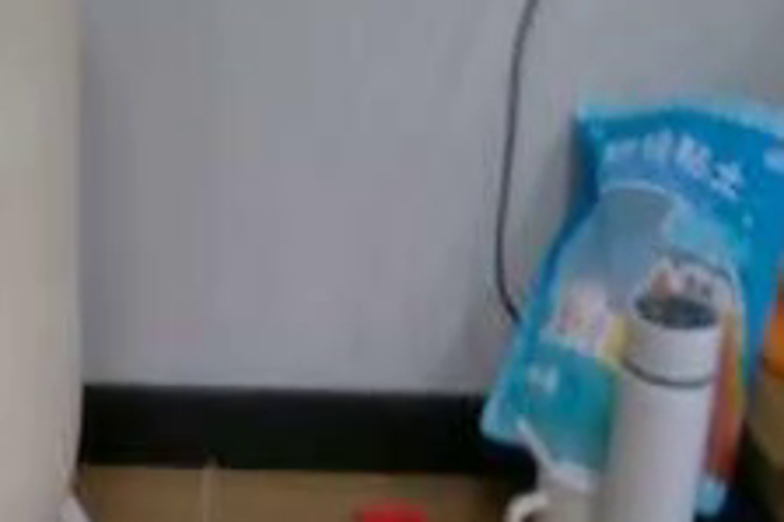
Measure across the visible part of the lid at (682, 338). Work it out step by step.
True span ~ 5.8 cm
Edges: (628, 338), (719, 338)
Span in pixels = 719 - 628 = 91 px
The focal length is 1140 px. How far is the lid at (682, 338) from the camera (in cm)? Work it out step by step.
Distance = focal length * true span / span in pixels = 1140 * 5.8 / 91 = 72.7 cm
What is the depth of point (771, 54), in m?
0.985
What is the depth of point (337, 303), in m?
1.032
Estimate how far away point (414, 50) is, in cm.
96.3
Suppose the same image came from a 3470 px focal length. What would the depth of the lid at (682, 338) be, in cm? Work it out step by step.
Distance = focal length * true span / span in pixels = 3470 * 5.8 / 91 = 221.2 cm
